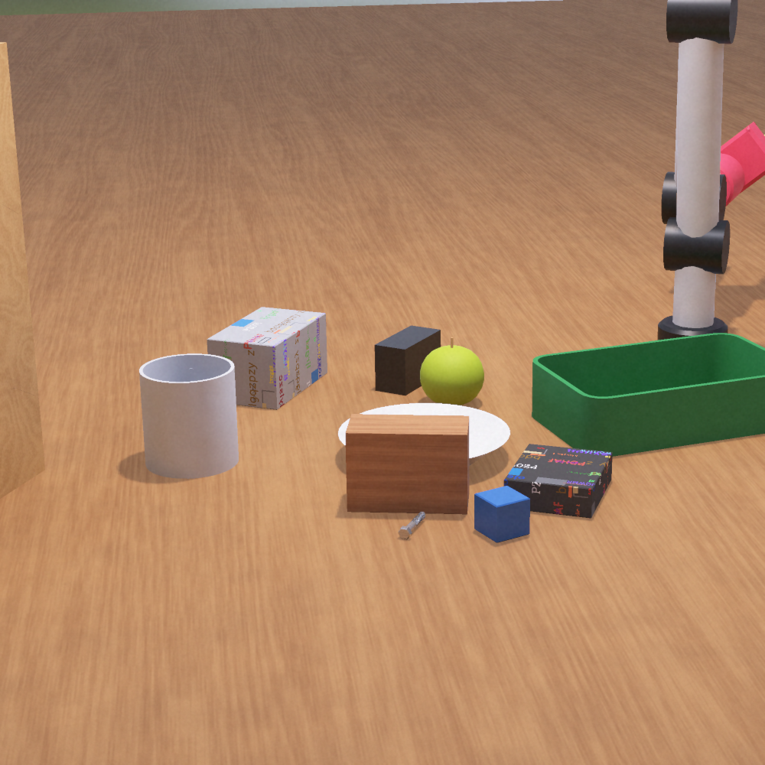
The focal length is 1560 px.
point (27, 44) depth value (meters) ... 4.68
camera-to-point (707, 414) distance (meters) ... 1.42
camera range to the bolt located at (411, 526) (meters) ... 1.25
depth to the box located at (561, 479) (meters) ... 1.28
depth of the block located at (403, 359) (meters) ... 1.56
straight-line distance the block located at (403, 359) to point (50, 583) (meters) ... 0.50
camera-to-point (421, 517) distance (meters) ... 1.27
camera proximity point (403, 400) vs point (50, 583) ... point (50, 583)
